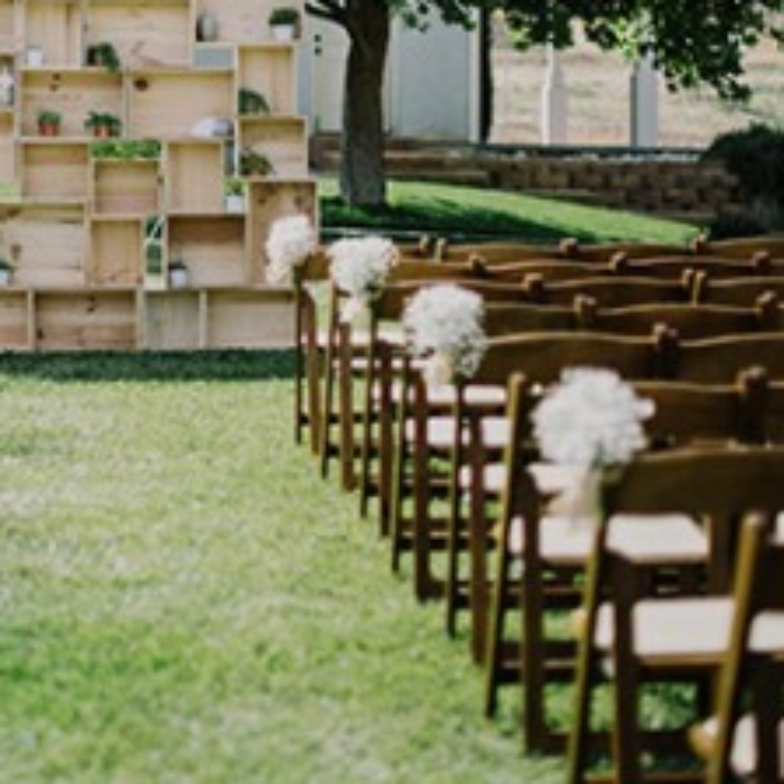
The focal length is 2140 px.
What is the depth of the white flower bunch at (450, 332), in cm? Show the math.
Endpoints: (444, 282), (444, 382)
True size ≈ 33.2 cm
Size in the image = 382 − 282 = 100 px
Depth = focal length × true size ÷ size in the image = 2140 × 33.2 ÷ 100 = 710.5 cm
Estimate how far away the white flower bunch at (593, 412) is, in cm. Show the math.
Endpoints: (532, 414), (654, 414)
True size ≈ 28.7 cm
Size in the image = 654 − 532 = 122 px
Depth = focal length × true size ÷ size in the image = 2140 × 28.7 ÷ 122 = 503.4 cm
